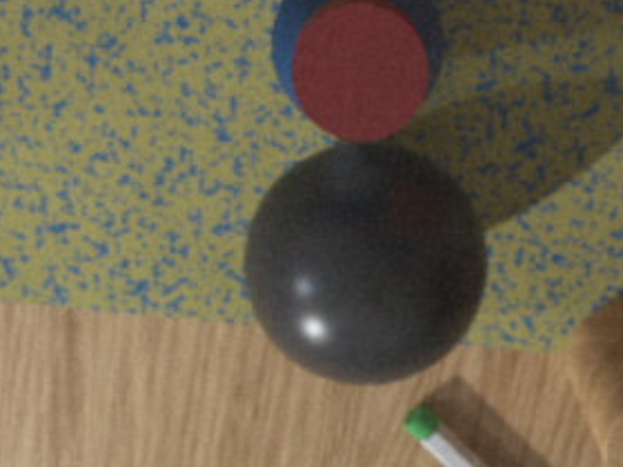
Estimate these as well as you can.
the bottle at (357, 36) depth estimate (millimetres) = 240
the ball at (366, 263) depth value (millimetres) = 288
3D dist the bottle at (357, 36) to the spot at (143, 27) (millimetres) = 117
